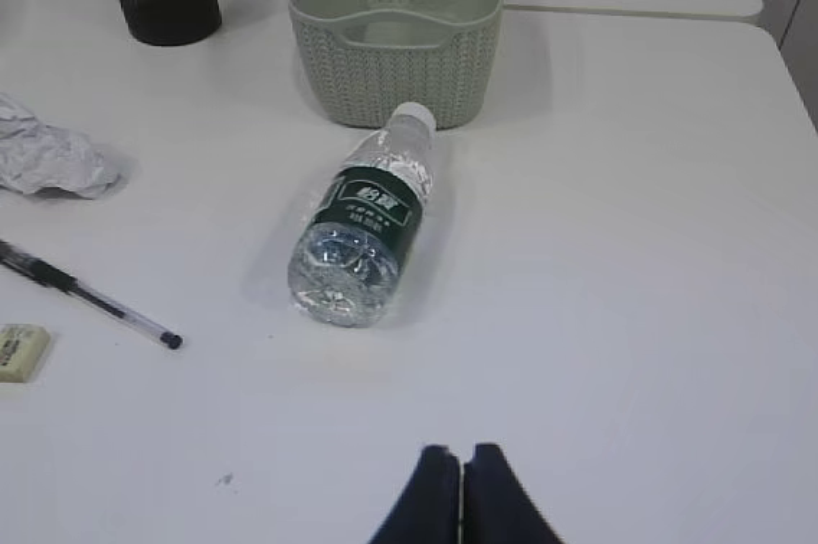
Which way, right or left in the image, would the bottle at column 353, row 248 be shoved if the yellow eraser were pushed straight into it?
right

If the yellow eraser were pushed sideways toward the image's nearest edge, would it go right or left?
left

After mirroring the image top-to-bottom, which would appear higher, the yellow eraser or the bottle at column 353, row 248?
the yellow eraser

